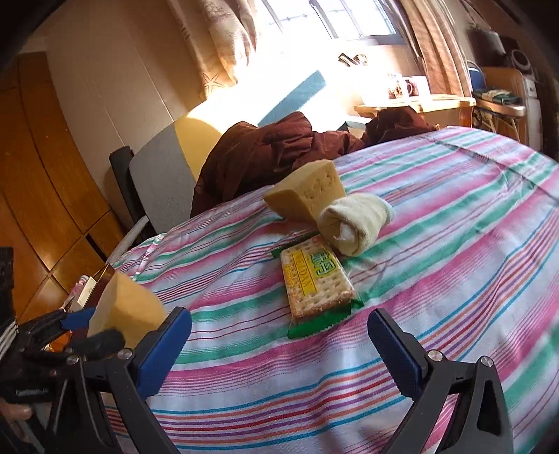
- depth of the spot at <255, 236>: 28.5 cm
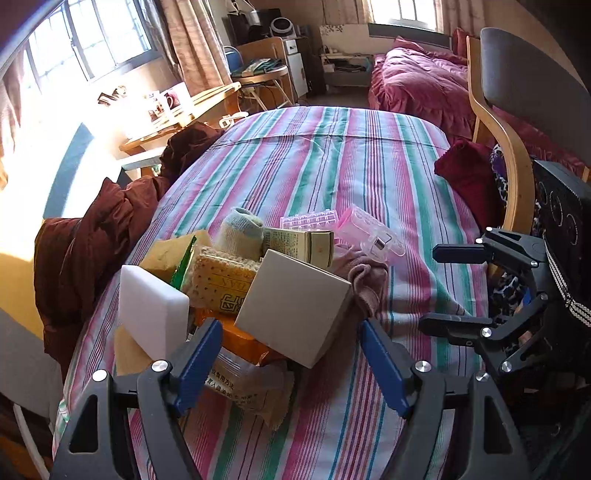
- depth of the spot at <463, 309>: 17.1 cm
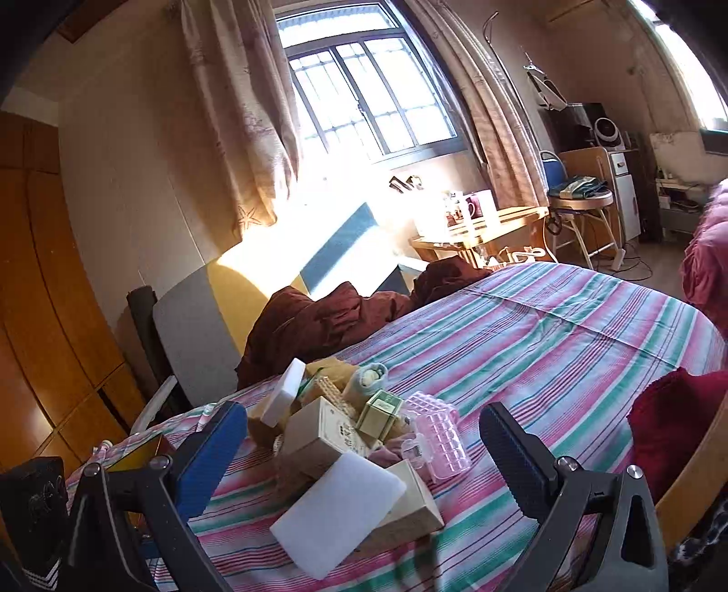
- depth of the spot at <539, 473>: 6.1 cm
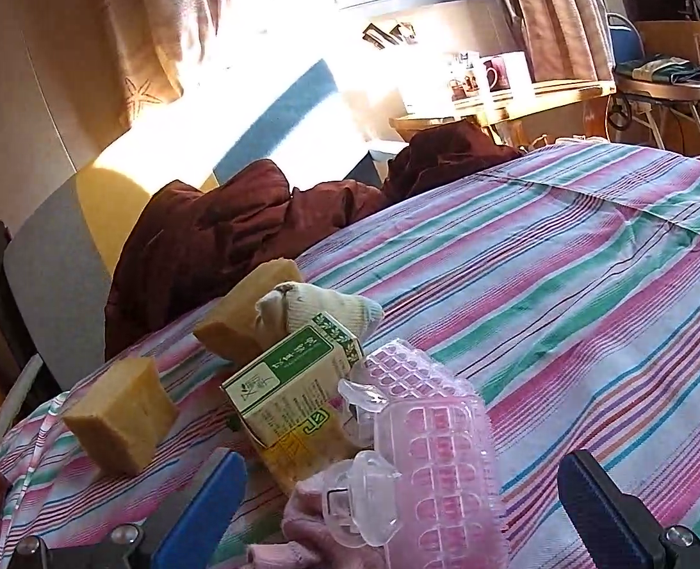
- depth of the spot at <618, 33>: 116.1 cm
